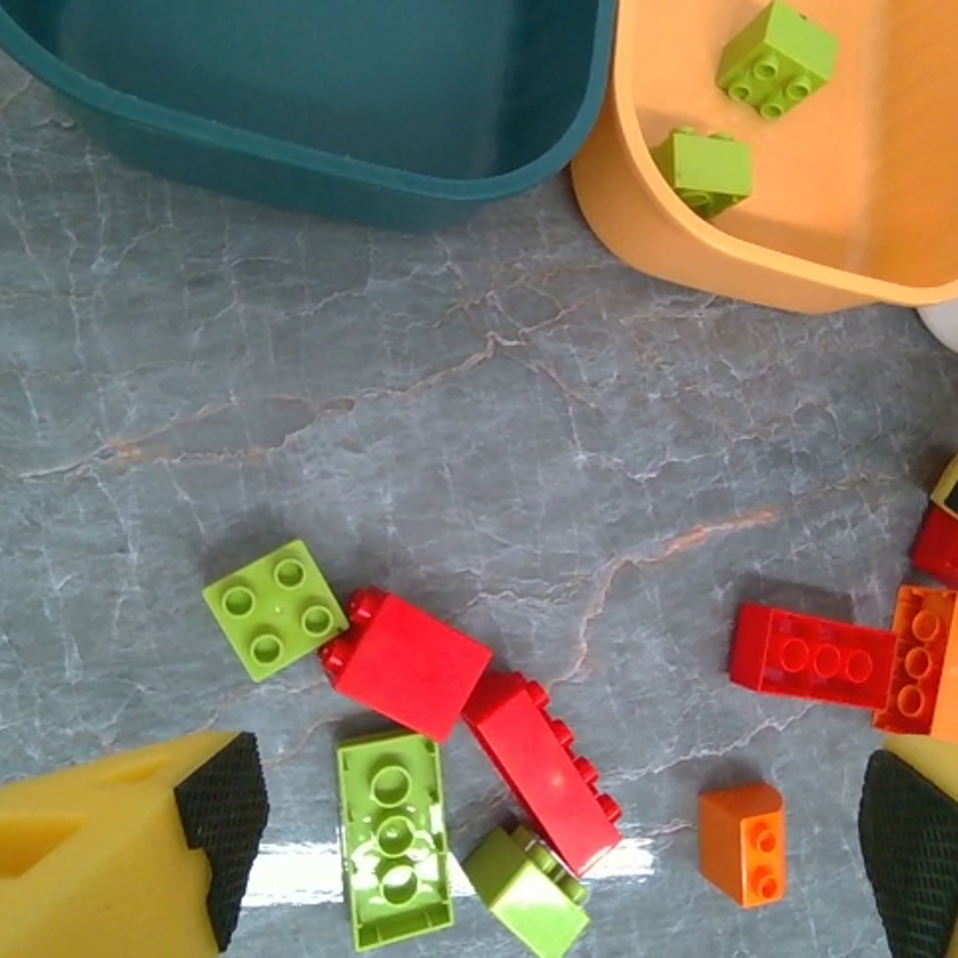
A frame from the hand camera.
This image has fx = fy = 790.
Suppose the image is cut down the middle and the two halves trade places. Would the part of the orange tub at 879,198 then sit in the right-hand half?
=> No
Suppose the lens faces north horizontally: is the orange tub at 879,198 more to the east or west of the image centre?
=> East
